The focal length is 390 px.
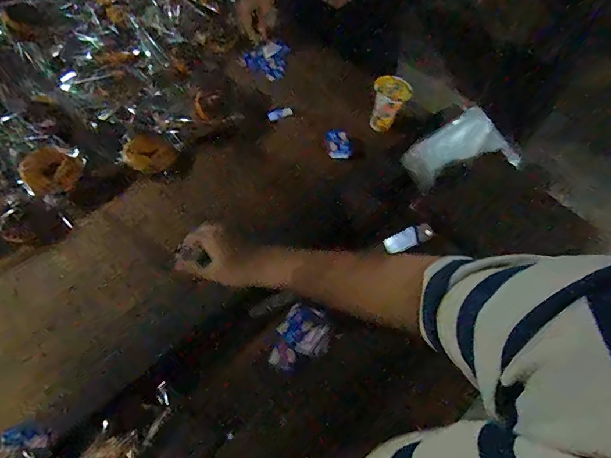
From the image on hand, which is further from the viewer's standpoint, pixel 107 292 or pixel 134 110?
pixel 134 110

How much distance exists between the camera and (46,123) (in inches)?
28.15

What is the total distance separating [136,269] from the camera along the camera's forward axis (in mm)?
651

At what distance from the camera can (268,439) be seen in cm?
50.1

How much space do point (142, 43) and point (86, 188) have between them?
42.9 centimetres

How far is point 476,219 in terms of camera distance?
652 millimetres

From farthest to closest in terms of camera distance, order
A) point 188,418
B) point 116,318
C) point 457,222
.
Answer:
point 457,222, point 116,318, point 188,418

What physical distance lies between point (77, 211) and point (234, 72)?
421 millimetres

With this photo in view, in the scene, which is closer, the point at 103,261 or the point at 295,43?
the point at 103,261

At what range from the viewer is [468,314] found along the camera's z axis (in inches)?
13.35

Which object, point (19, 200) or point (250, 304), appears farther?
point (19, 200)

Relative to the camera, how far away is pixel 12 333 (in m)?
0.596

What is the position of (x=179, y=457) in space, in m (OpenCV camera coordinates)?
(-0.152, 0.275, 0.470)

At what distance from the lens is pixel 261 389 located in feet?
1.775

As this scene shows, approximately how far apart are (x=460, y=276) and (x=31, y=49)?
3.263ft

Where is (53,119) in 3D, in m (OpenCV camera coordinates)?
(-0.462, -0.201, 0.716)

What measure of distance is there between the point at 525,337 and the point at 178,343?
1.579 ft

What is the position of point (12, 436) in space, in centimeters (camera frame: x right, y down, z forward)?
(-34.0, 24.1, 45.3)

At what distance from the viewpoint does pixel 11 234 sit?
668 mm

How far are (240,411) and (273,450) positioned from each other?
0.067 metres

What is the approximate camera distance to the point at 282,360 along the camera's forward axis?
0.563m

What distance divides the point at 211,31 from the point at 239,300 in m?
0.666

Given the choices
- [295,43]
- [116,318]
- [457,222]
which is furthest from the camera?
[295,43]
